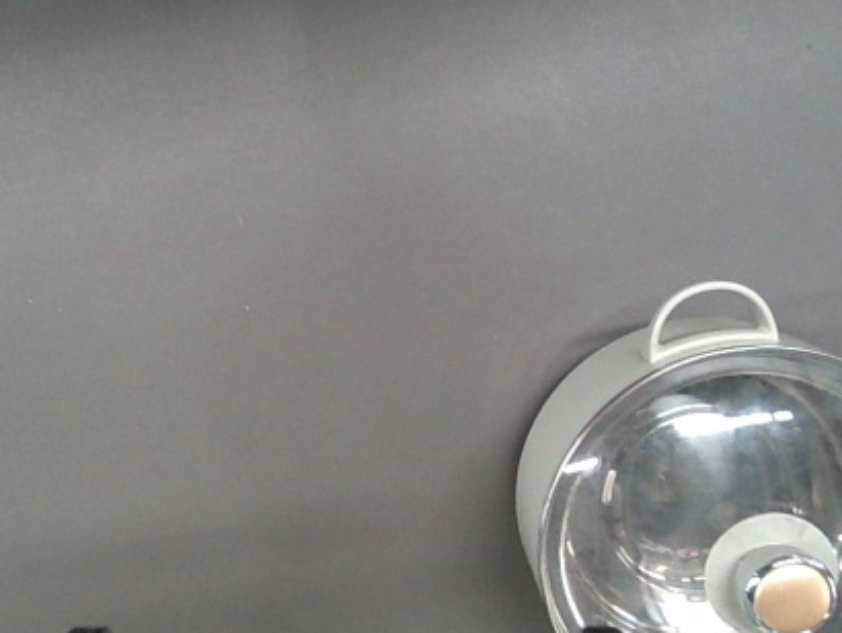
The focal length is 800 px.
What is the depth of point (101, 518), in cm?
61.2
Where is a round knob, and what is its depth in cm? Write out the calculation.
Position in the image: (791, 592)
Endpoints: (750, 610), (833, 582)
Apparent size = sqrt((833 - 750)**2 + (610 - 582)**2) = 88 px
True size ~ 4.3 cm
Distance = focal length * true size / apparent size = 800 * 4.3 / 88 = 39.1 cm
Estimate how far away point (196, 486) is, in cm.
60.3
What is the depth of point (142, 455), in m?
0.602
